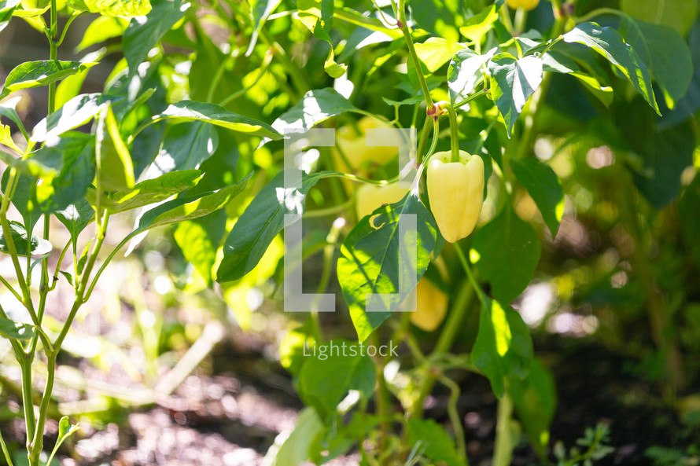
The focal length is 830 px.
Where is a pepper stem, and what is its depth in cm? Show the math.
Location: (453, 133)
Edges: (451, 105), (456, 161)
Size in pixels = √((456 - 451)² + (161 - 105)²) = 56 px
Real size ≈ 5.0 cm
Depth = focal length × real size / size in pixels = 830 × 5.0 / 56 = 74.1 cm
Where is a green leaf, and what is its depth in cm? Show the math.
Location: (383, 261)
Edges: (358, 338), (416, 195)
Size in pixels = √((416 - 358)² + (338 - 195)²) = 154 px
Real size ≈ 14.0 cm
Depth = focal length × real size / size in pixels = 830 × 14.0 / 154 = 75.5 cm
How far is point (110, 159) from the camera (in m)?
0.638
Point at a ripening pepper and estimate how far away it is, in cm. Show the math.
Location: (455, 192)
Edges: (456, 240), (459, 151)
Size in pixels = √((459 - 456)² + (240 - 151)²) = 89 px
Real size ≈ 8.2 cm
Depth = focal length × real size / size in pixels = 830 × 8.2 / 89 = 76.5 cm
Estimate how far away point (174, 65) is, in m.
1.103
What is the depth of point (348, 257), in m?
0.762
